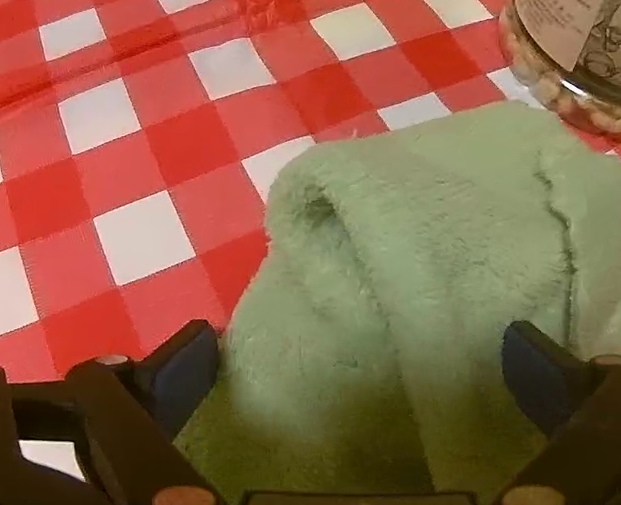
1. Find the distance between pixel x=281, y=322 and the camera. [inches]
Its depth is about 5.5 inches.
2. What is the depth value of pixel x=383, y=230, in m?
Roughly 0.129 metres from the viewpoint.
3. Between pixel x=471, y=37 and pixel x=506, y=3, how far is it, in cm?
Just about 3.3 centimetres.
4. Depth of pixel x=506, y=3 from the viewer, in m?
The depth is 0.249 metres.
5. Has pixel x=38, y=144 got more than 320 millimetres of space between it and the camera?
no
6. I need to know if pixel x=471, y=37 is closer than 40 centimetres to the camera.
yes
